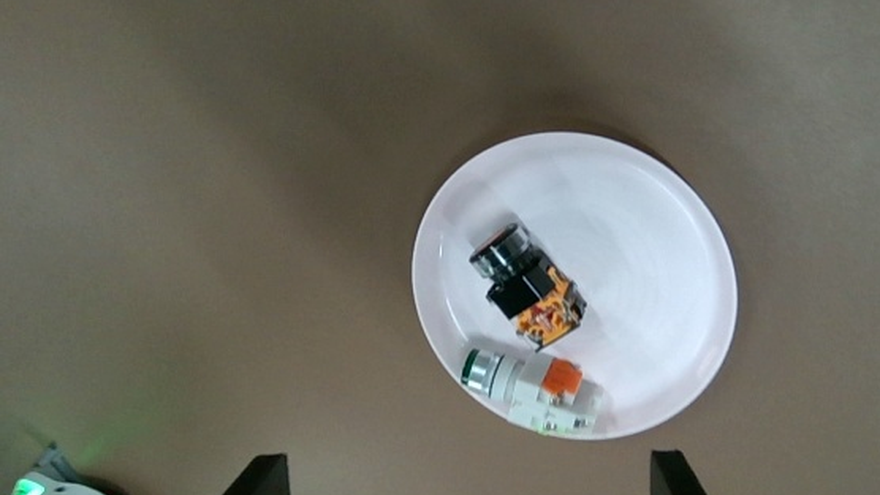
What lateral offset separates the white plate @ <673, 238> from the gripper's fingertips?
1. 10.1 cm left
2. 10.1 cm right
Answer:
2
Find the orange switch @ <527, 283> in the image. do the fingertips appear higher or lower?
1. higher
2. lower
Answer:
2
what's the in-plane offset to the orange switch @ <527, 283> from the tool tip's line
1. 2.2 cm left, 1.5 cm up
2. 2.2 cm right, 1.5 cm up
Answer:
2
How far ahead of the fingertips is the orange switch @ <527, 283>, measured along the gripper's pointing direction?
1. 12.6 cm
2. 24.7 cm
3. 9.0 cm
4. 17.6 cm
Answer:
4
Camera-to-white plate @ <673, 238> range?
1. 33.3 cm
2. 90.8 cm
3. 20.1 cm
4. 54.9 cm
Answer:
1
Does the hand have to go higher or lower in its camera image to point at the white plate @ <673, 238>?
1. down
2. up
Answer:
2
